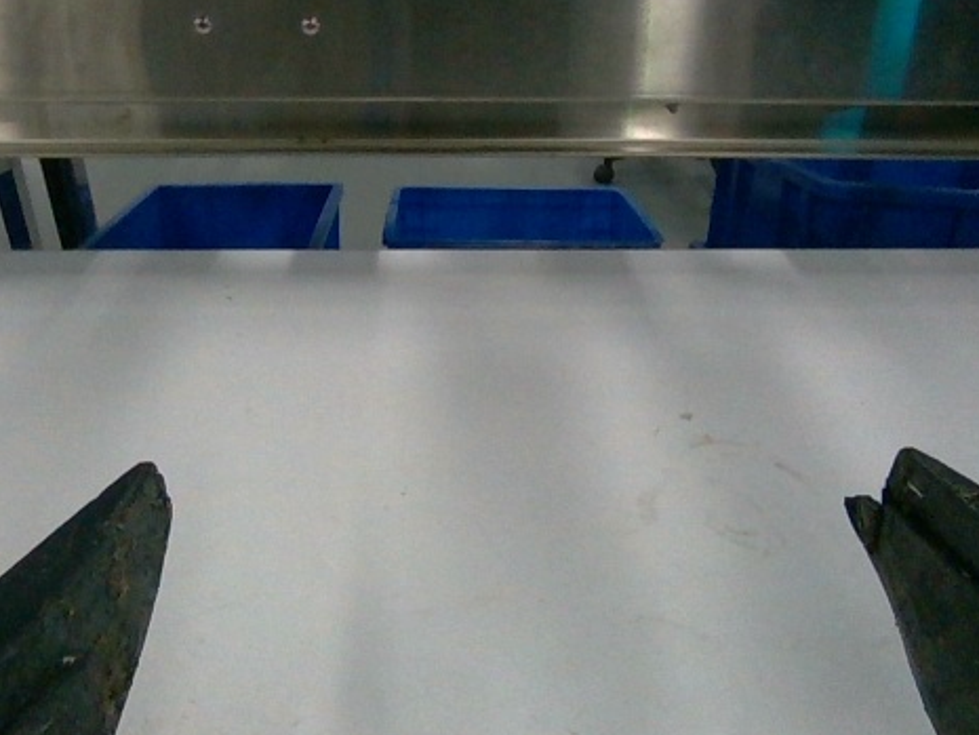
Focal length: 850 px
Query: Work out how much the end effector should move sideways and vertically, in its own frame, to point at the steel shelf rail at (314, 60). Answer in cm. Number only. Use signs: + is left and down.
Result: (8.1, 4.9)
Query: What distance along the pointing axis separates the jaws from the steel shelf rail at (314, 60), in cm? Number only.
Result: 38.4
